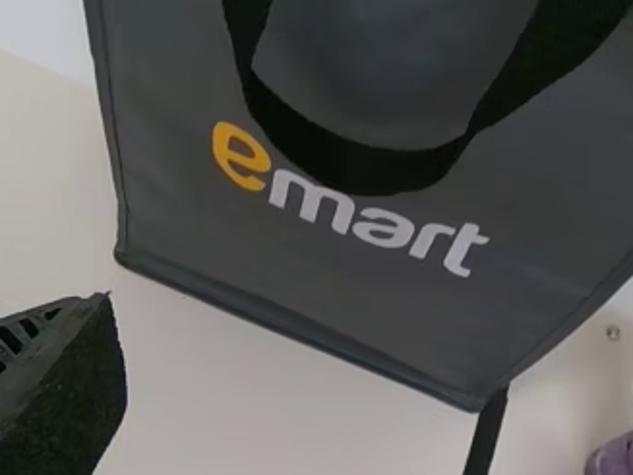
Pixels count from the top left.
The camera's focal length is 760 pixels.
Can you measure the point at (266, 194) to the point at (208, 305)? (in centimeters) 18.4 cm or so.
Kindly provide the distance between the point at (252, 441) and the point at (498, 26). (in centimeters) 35.8 cm or so.
The point at (18, 190): more than 37 cm from the lens or not? Answer yes or no. yes
How far is the point at (498, 26) from me, looking through this camera? (in centimeters) Looks like 26.4 cm.
